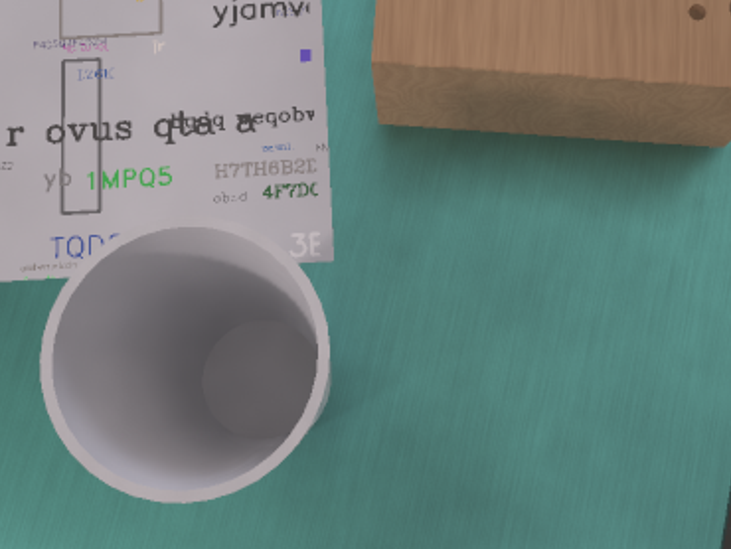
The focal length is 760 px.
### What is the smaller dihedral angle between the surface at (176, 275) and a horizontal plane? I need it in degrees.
84

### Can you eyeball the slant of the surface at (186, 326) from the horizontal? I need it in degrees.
84

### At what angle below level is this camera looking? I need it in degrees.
78

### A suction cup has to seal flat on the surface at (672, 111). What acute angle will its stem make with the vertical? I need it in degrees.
90

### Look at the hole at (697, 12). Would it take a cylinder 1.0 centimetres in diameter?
no

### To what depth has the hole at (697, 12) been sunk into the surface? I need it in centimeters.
0.4

